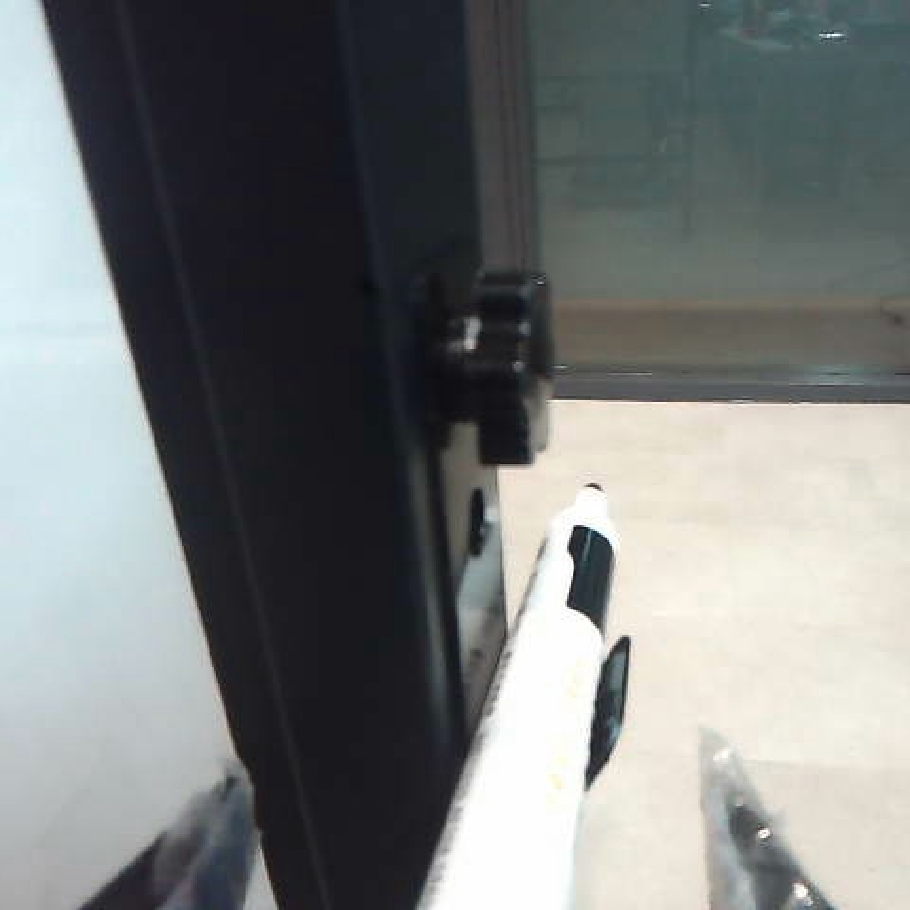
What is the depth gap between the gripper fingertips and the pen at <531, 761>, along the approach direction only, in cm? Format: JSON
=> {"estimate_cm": 0.6}
